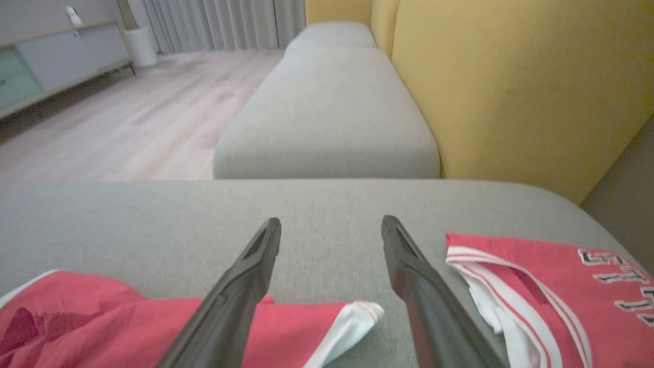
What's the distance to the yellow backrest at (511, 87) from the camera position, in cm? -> 41.5
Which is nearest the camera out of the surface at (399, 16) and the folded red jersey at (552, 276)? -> folded red jersey at (552, 276)
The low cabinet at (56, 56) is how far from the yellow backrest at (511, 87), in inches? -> 110.8
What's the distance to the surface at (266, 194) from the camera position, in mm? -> 390
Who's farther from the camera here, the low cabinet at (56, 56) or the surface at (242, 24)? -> surface at (242, 24)
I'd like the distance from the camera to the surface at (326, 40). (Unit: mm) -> 1535
